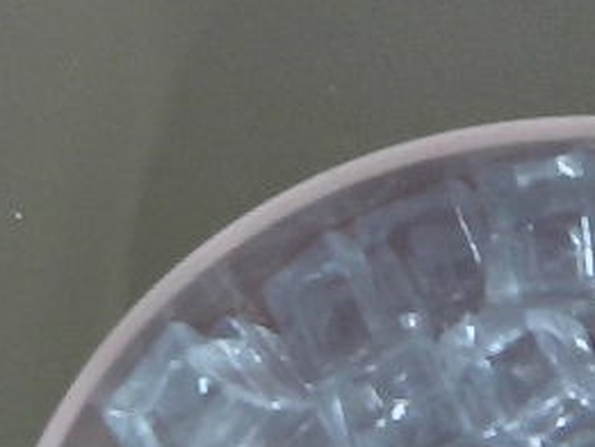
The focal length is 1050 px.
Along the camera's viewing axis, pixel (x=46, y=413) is 285 mm out.
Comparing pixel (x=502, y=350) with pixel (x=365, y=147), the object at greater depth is pixel (x=365, y=147).
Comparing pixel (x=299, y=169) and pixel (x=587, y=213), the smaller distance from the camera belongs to pixel (x=587, y=213).
